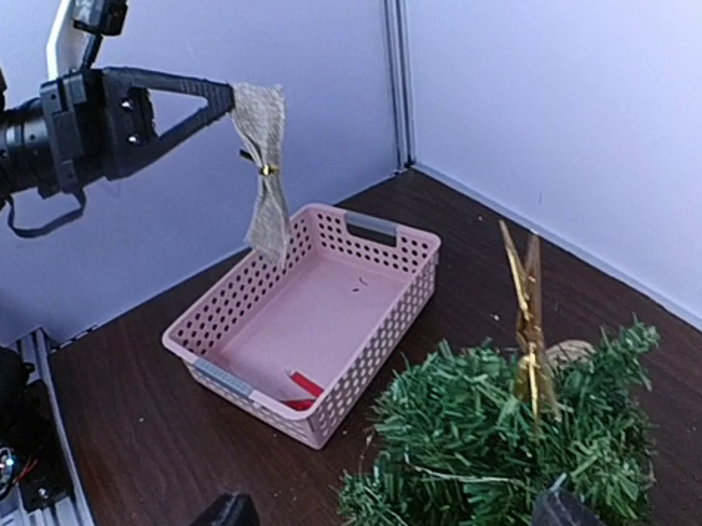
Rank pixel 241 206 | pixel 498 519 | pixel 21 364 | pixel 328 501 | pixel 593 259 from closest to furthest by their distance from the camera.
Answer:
pixel 498 519
pixel 328 501
pixel 21 364
pixel 593 259
pixel 241 206

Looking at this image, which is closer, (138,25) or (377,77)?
(138,25)

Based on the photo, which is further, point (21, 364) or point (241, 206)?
point (241, 206)

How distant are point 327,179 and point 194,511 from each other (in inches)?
23.79

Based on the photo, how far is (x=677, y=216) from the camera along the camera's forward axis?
539 millimetres

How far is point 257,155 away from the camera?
0.912 feet

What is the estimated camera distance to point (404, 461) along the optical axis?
24.1cm

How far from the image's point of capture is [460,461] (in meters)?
0.218

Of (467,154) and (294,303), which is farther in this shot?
(467,154)

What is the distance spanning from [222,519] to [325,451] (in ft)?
1.439

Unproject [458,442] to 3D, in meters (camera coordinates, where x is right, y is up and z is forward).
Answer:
(0.048, -0.081, 0.212)

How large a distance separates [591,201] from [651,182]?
0.106 m

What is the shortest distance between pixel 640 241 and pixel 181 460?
0.639 m

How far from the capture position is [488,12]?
2.110 feet

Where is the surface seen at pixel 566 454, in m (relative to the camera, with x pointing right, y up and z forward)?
(0.093, -0.084, 0.194)

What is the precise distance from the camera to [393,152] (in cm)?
95.2

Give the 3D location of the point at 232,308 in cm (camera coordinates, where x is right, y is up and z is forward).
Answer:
(-14.8, -5.6, 61.5)

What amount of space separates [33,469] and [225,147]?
0.536 m

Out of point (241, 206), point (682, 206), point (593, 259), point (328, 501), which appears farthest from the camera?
point (241, 206)

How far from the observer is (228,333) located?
0.617 m

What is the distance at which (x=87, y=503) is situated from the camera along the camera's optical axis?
458mm

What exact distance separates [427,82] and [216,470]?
0.688m

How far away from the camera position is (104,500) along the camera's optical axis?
0.462 m
